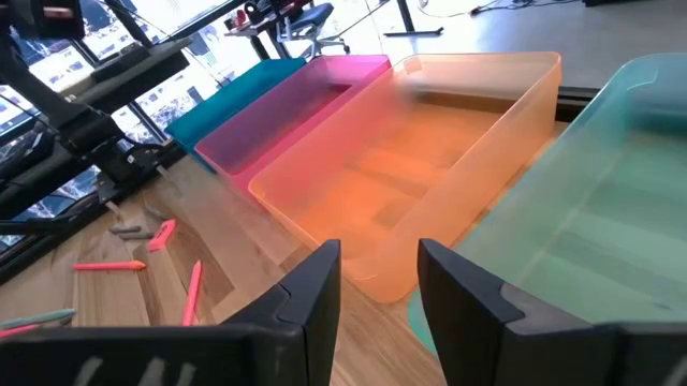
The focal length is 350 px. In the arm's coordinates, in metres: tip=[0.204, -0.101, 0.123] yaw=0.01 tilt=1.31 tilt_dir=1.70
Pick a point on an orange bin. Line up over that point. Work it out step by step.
Orange bin: at (420, 183)
Where the gripper would land: below the image
Gap right in the image ≈ 0.005 m
Gap up in the image ≈ 0.205 m
Image right, in the arm's axes = (cos(yaw), sin(yaw)) = (cos(0.01), sin(0.01)) = (1.000, 0.010)
Image up, in the arm's axes = (-sin(yaw), cos(yaw)) = (-0.010, 1.000)
Move = gap right · image right + gap up · image up = 0.005 · (1.000, 0.010) + 0.205 · (-0.010, 1.000) = (0.003, 0.205) m
Goal = tip + move = (0.204, -0.101) + (0.003, 0.205) = (0.207, 0.104) m
Length of the move = √(0.003² + 0.205²) = 0.205 m
Already lined up (within 0.02 m)? 0.205 ≥ 0.02, so no
